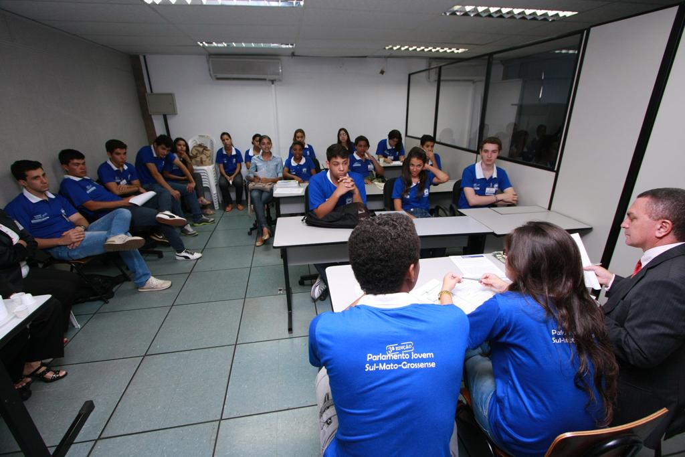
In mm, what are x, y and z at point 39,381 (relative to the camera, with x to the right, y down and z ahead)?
(-1889, 956, 1913)

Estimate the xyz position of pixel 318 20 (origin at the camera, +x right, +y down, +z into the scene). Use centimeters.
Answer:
(-27, -226, 333)

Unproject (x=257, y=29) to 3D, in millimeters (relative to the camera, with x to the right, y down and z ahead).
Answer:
(-1025, -2395, 3684)

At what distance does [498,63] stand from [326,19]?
5.26 metres

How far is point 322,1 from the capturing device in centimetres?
277

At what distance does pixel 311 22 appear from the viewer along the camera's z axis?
3406mm

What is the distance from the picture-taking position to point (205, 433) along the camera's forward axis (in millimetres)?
1593

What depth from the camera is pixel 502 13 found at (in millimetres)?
3287

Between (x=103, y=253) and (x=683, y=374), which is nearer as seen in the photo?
(x=683, y=374)

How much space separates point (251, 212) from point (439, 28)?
3.34 meters

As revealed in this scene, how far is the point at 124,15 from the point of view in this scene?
302cm

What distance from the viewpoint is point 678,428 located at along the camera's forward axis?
1.19 meters

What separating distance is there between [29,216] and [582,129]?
4385 mm

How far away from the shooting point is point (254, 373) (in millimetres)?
1961

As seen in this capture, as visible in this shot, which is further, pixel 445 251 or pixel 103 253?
pixel 445 251

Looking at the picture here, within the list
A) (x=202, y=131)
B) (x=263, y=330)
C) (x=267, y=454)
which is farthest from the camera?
(x=202, y=131)

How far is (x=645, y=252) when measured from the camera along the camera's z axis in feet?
4.11

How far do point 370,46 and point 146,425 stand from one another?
5.21 m

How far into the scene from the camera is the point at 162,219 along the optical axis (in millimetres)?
3277

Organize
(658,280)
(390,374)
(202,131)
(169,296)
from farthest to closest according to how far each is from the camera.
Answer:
(202,131) → (169,296) → (658,280) → (390,374)

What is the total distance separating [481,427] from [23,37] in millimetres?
4779

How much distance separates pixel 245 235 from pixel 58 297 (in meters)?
2.20
